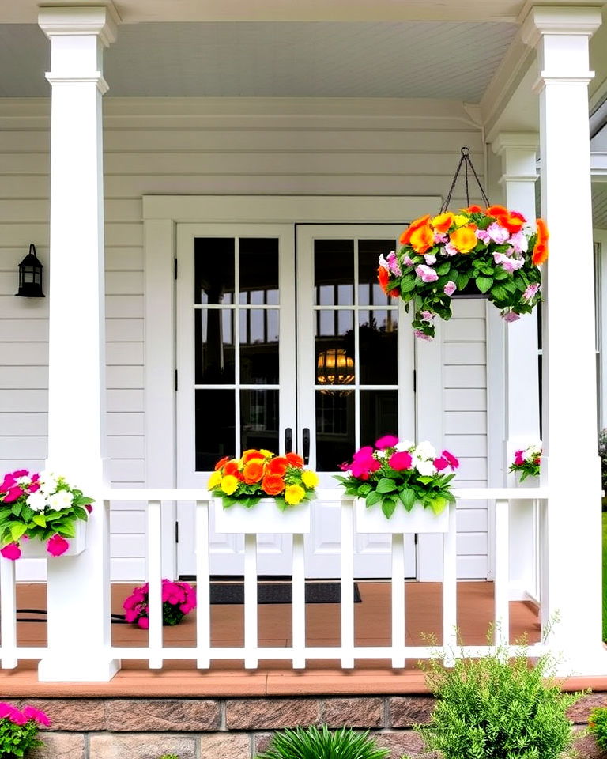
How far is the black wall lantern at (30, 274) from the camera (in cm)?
415.2
